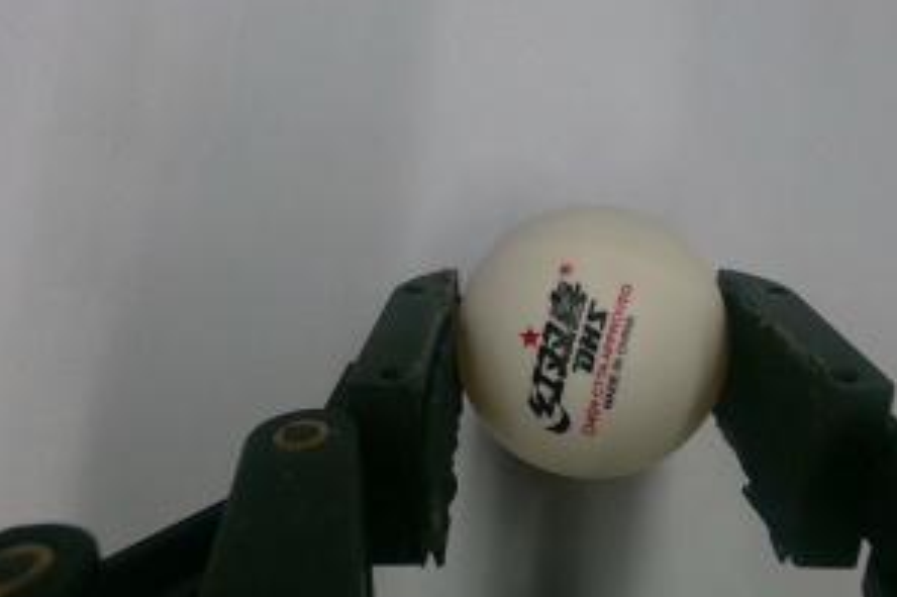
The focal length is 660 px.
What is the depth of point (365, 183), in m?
0.14
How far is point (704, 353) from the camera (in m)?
0.08
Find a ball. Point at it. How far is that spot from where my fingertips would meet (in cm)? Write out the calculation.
Where the fingertips would meet: pixel (586, 325), depth ~ 11.4 cm
Ball: pixel (589, 307), depth ~ 7.2 cm
Ahead = object depth - fingertip depth = 7.2 - 11.4 = -4.2 cm
Right of the fingertips ~ -0.3 cm
Down from the fingertips ~ -0.5 cm
Total distance = sqrt(ahead**2 + right**2 + down**2) = sqrt((-4.2)**2 + (-0.3)**2 + (-0.5)**2) = 4.2 cm
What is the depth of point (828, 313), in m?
0.13
